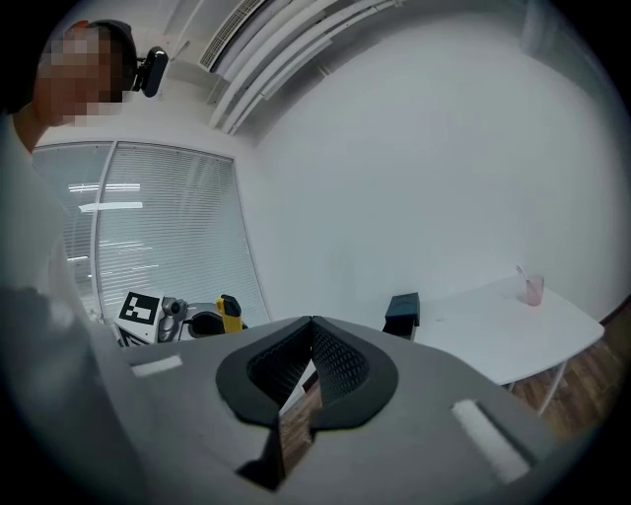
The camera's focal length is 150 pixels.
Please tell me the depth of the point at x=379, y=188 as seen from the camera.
around 0.720 m

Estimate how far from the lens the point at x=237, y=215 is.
around 1.001 m

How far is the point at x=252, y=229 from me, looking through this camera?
around 1.066 m

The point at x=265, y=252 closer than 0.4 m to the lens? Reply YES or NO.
NO

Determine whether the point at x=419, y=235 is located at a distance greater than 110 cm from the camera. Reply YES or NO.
NO

